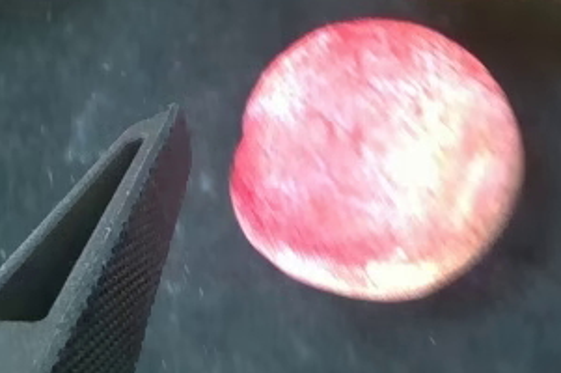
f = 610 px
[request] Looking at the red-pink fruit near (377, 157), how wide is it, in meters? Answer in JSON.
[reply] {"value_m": 0.061}
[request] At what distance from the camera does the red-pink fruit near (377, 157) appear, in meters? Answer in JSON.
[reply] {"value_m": 0.118}
